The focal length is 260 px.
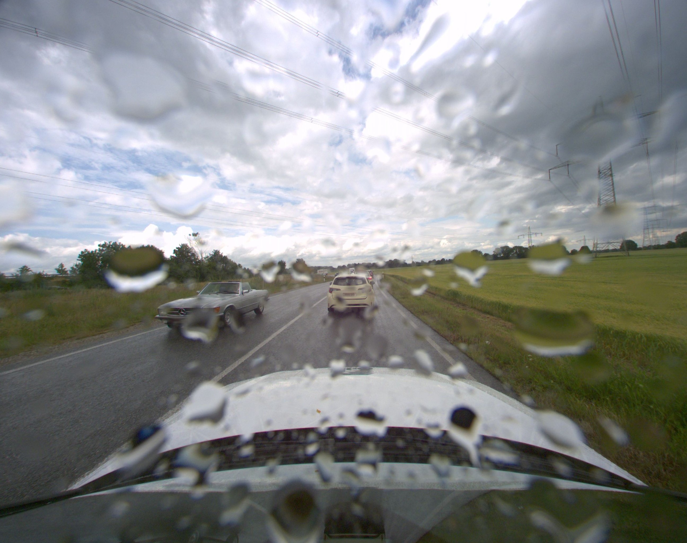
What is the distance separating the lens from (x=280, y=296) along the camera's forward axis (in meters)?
17.4

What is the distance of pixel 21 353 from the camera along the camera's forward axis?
5.39 meters

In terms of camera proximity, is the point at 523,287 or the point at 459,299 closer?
the point at 459,299

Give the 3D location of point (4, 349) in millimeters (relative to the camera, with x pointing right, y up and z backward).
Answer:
(-7949, -1820, -5946)

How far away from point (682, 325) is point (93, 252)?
86878 mm

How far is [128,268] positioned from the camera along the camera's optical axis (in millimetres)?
62438

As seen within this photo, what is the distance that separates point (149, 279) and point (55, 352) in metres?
72.0

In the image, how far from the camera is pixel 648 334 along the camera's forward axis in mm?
5709

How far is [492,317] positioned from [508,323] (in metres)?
1.04

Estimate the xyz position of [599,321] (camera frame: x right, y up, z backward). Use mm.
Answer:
(6726, -1351, -6876)

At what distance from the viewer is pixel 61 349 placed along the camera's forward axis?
554cm

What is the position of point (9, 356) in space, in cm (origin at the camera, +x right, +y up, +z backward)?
(-685, -173, -521)

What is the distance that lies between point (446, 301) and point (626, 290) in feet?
31.0

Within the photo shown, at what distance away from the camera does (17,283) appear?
3730 cm

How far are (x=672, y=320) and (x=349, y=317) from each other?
9.46m

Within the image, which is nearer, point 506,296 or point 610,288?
point 506,296

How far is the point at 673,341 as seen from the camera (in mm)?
5206

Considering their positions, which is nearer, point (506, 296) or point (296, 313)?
point (296, 313)

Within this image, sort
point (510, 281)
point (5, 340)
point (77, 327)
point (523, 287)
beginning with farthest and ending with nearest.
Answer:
point (510, 281) > point (523, 287) > point (77, 327) > point (5, 340)

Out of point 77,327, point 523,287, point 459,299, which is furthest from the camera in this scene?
point 523,287

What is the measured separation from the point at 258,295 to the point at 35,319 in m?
8.27

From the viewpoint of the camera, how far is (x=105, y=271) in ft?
195

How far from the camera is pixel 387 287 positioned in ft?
72.9
